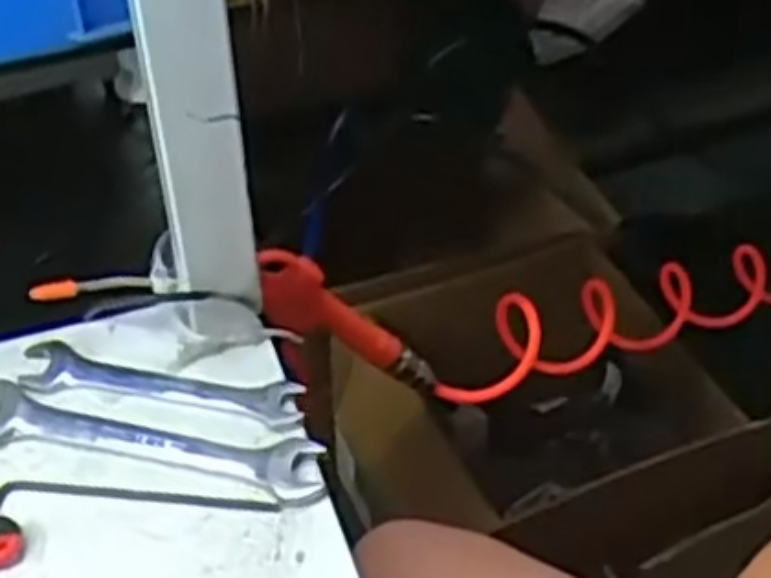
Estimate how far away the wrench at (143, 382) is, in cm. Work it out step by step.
Edges: (25, 356), (296, 399)
Actual size across the view ≈ 14.9 cm
Size in pixels = sqrt((296 - 25)^2 + (399 - 356)^2) = 274 px
Focal length ≈ 1160 px
Distance = focal length * actual size / size in pixels = 1160 * 14.9 / 274 = 63.1 cm
